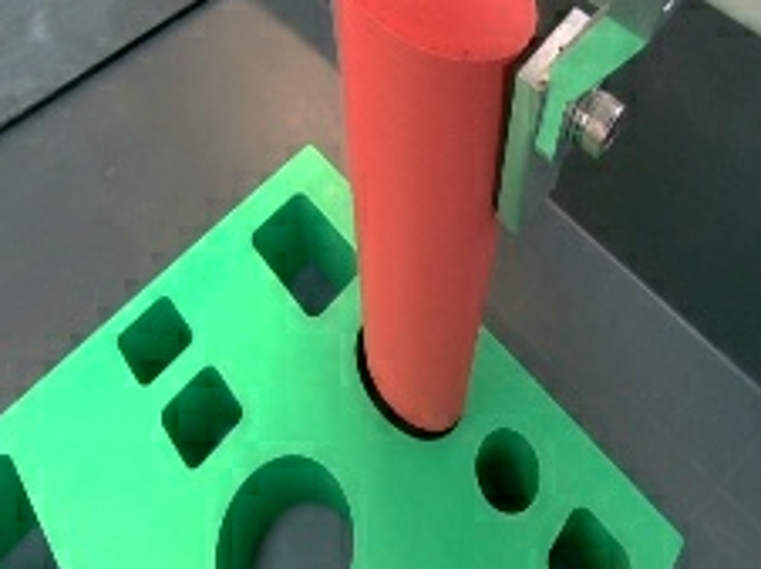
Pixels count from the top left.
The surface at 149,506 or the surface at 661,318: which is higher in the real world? surface at 149,506
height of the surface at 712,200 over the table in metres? 0.056
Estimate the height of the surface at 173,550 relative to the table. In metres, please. 0.049
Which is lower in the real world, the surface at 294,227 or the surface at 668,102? surface at 294,227
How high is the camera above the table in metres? 0.266
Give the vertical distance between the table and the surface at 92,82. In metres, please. 0.000
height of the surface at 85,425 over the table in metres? 0.049
